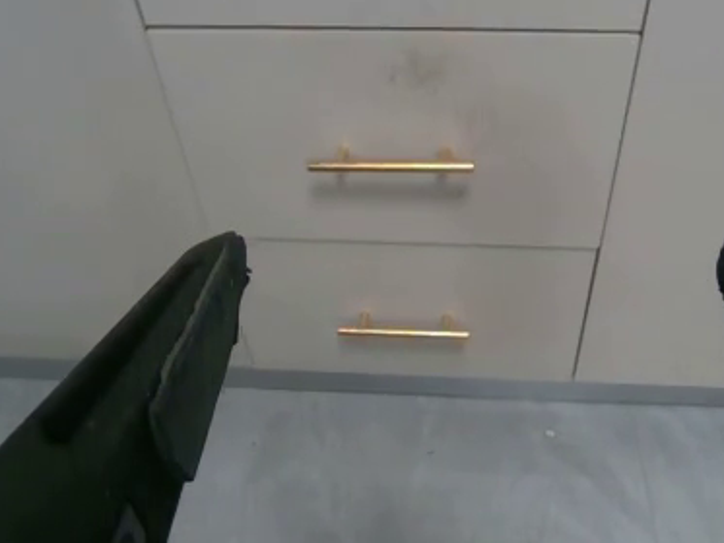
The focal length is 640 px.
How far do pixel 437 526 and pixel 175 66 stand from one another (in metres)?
0.538

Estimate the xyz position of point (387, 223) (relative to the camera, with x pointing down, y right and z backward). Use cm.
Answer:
(-4.9, 2.8, -66.4)

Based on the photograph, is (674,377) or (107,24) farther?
(674,377)

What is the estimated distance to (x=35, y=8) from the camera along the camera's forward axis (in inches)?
22.10

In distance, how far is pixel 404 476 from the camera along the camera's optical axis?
2.469 ft

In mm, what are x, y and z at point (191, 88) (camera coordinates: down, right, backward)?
(-163, -149, -589)

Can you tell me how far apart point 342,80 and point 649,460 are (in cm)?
56.6

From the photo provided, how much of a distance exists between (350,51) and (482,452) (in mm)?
491

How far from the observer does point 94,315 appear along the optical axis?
84.8 centimetres

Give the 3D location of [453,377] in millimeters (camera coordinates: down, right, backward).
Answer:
(142, 124, -852)

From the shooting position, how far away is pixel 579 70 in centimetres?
51.7

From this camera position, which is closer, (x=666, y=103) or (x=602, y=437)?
(x=666, y=103)

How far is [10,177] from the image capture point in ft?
2.306

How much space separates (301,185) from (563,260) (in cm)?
28.5

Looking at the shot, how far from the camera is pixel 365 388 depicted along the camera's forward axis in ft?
2.814

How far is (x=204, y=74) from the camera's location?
57.7cm

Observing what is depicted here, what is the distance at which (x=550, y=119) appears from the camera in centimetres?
55.1

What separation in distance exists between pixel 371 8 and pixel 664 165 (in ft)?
0.988

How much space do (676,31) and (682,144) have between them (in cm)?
10.9

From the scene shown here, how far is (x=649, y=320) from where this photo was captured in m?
0.713

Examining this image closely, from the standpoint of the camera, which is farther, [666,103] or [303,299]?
[303,299]
